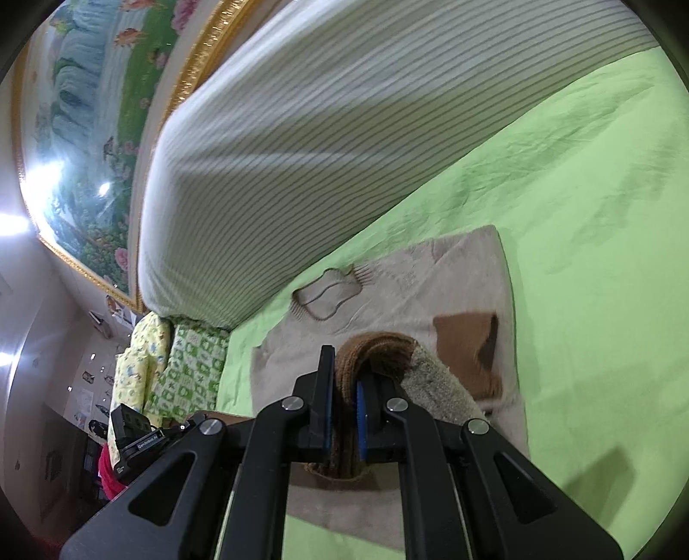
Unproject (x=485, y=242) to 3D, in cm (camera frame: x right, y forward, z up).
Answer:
(13.8, 23.2, 4.3)

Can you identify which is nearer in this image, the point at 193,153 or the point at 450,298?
the point at 450,298

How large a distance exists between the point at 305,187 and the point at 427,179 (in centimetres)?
16.8

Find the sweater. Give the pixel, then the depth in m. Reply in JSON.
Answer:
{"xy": [409, 280], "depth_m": 0.301}

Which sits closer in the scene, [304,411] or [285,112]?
[304,411]

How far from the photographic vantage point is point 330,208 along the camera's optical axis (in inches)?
14.80

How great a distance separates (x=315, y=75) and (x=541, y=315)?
33.5 cm

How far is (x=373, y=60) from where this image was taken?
215 mm

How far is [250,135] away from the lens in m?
0.288

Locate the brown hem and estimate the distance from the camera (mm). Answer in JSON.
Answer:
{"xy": [375, 349], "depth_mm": 106}

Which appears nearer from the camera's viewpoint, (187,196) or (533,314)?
(533,314)

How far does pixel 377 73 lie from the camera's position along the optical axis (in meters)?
0.226

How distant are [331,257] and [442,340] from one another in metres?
0.253

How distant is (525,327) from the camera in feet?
0.589

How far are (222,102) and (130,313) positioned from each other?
1.667 meters

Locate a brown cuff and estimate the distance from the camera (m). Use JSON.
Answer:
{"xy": [467, 345], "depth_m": 0.194}

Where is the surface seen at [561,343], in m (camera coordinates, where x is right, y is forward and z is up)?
(0.164, 0.147, -0.044)

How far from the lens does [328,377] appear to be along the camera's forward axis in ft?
0.311

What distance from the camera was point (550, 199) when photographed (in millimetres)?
192

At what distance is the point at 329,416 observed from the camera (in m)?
0.077

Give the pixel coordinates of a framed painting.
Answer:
[86, 108]
